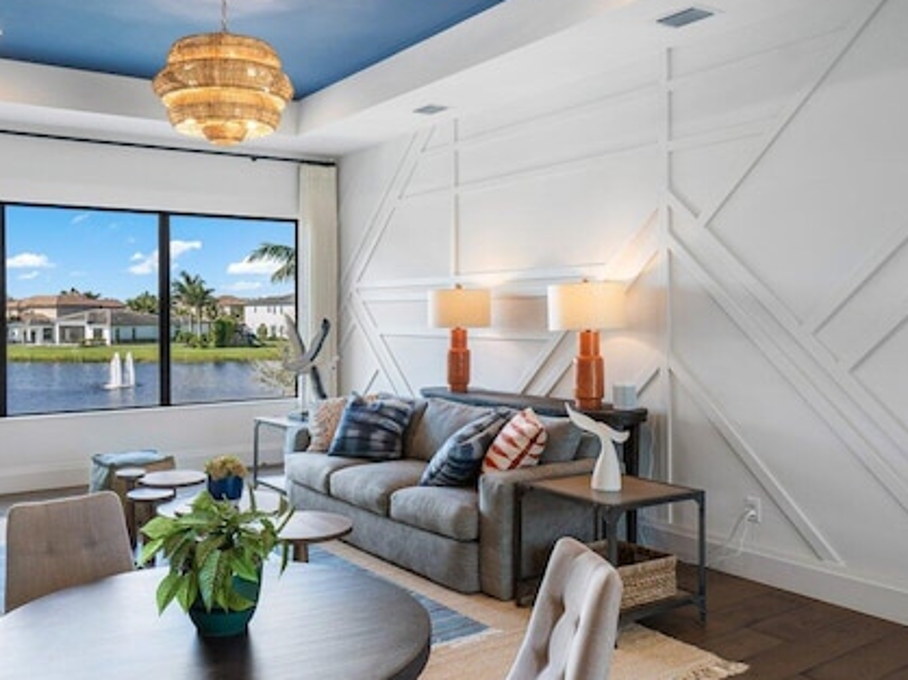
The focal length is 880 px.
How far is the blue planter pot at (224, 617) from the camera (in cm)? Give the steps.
Opposite edges: (192, 622), (261, 578)
True span ≈ 16.9 cm
Span in the image = √((261 - 192)² + (622 - 578)²) = 82 px
Distance from the camera = focal length × true span / span in the image = 880 × 16.9 / 82 = 181.4 cm
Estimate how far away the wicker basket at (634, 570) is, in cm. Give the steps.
Opposite edges: (588, 544), (679, 591)
True span ≈ 42.9 cm
Span in the image = √((679 - 588)² + (591 - 544)²) = 102 px
Distance from the camera = focal length × true span / span in the image = 880 × 42.9 / 102 = 370.1 cm
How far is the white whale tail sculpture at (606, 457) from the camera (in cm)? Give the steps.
Opposite edges: (570, 404), (598, 492)
True span ≈ 41.0 cm
Span in the image = √((598 - 570)² + (492 - 404)²) = 92 px
Distance from the camera = focal length × true span / span in the image = 880 × 41.0 / 92 = 392.2 cm
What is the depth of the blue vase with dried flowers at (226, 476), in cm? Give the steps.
Opposite edges: (227, 455), (227, 501)
True span ≈ 20.9 cm
Span in the image = 501 - 455 = 46 px
Distance from the camera = focal length × true span / span in the image = 880 × 20.9 / 46 = 399.8 cm
